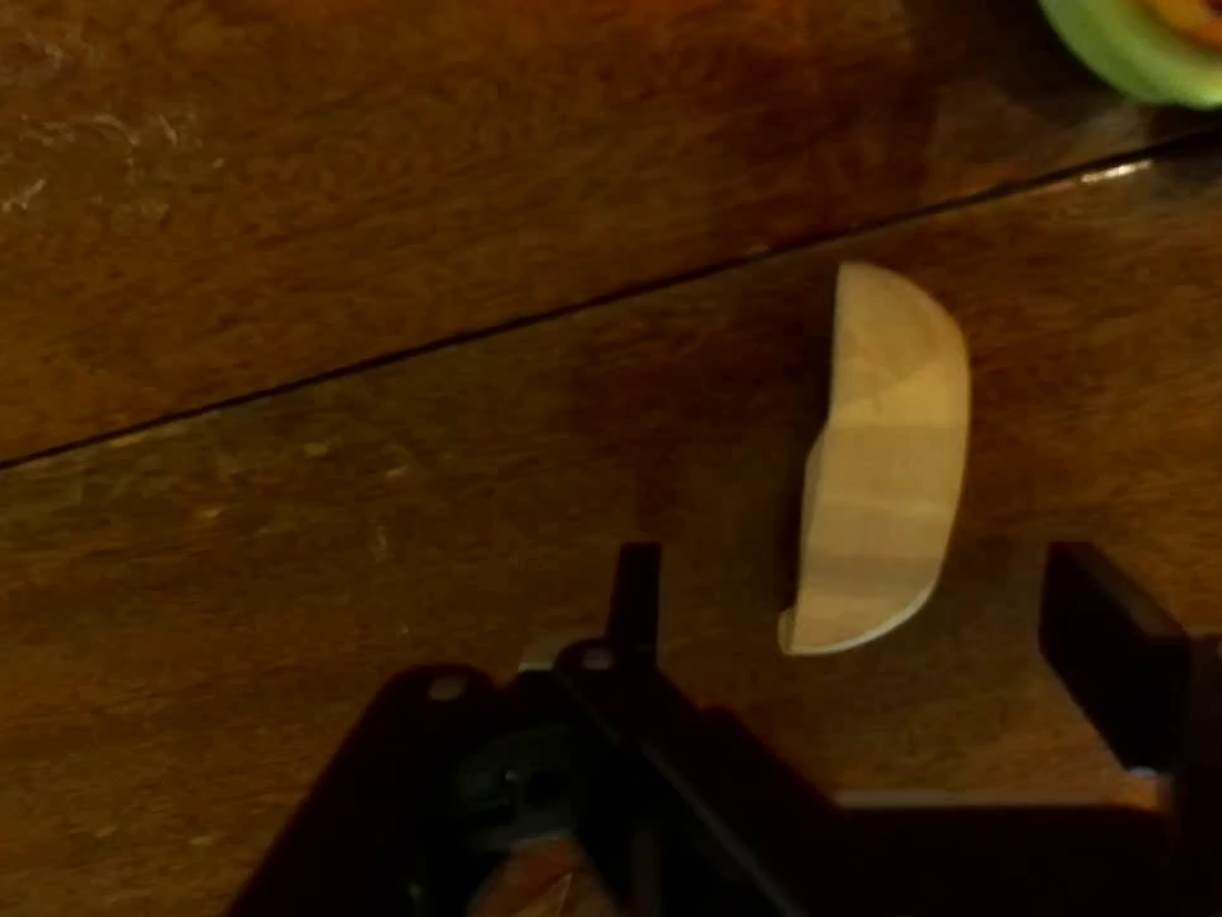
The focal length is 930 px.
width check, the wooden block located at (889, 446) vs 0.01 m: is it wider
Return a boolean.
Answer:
True
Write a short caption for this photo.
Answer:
Robot gripper above a wooden surface
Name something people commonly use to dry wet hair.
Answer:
A towel or hair dryer
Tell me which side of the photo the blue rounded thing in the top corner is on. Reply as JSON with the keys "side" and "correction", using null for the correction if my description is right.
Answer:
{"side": "right", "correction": "The rounded thing in the top corner is green, not blue."}
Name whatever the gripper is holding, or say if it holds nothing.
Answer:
Nothing; its jaws are open
